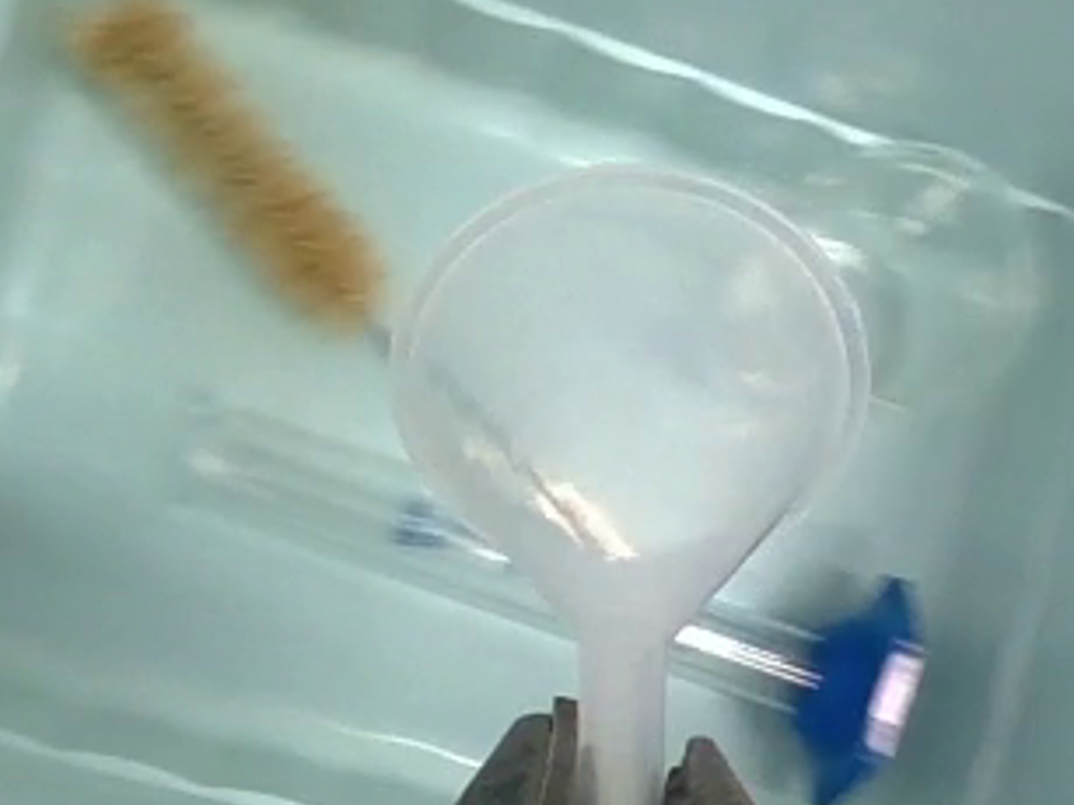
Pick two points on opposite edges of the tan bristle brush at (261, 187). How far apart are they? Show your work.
True size ≈ 8.8 cm
Opposite edges: (98, 3), (372, 312)
Apparent size = √((372 − 98)² + (312 − 3)²) = 413 px
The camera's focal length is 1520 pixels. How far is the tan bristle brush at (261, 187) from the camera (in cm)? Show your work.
Distance = focal length × true size / apparent size = 1520 × 8.8 / 413 = 32.4 cm
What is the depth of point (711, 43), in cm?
32.2
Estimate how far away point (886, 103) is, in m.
0.328
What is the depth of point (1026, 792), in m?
0.341
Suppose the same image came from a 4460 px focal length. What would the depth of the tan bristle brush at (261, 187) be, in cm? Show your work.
Distance = focal length × true size / apparent size = 4460 × 8.8 / 413 = 95.0 cm
